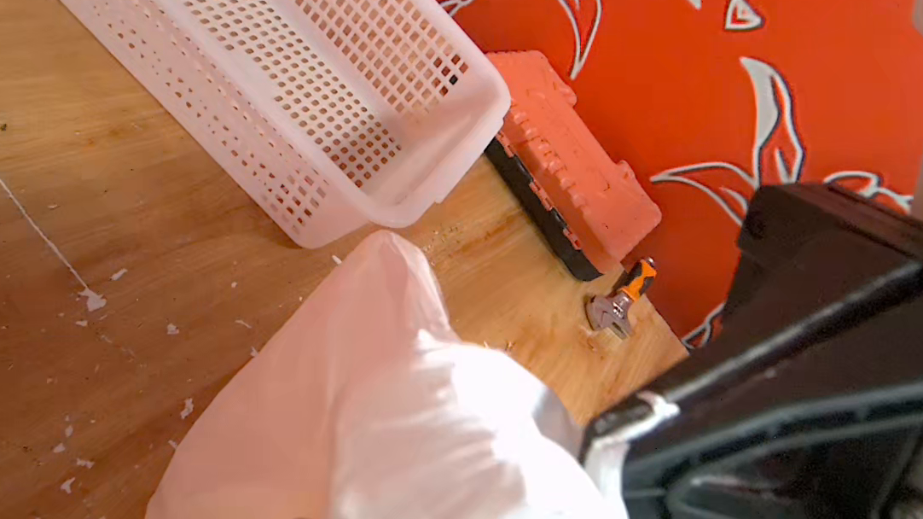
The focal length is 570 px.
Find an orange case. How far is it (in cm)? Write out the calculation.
Position in the image: (599, 199)
Edges: (491, 53), (633, 248)
Span in the image = √((633 − 491)² + (248 − 53)²) = 241 px
True span ≈ 26.0 cm
Distance = focal length × true span ÷ span in the image = 570 × 26.0 ÷ 241 = 61.5 cm
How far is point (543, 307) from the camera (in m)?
0.560
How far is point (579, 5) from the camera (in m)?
0.730
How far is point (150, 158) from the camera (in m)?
0.387
